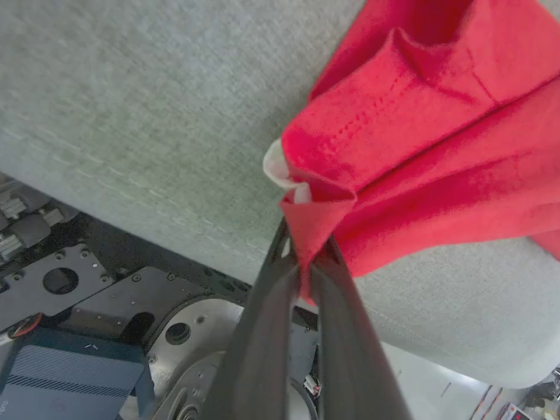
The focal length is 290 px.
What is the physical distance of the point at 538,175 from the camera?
5.67 inches

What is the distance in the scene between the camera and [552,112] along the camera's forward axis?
131mm

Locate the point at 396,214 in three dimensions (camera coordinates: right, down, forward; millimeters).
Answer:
(56, 2, 135)

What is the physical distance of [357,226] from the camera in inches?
5.30

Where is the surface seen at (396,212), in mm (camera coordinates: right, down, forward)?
(57, 1, 135)

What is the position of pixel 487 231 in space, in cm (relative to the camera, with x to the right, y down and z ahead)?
(12.2, 1.3, 16.0)

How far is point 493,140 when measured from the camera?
0.426 ft

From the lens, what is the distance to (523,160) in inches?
5.63

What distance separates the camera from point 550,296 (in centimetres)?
25.0

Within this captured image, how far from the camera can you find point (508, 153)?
0.455 feet

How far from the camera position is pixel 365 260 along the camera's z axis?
137 millimetres

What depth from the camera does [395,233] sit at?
0.14 m
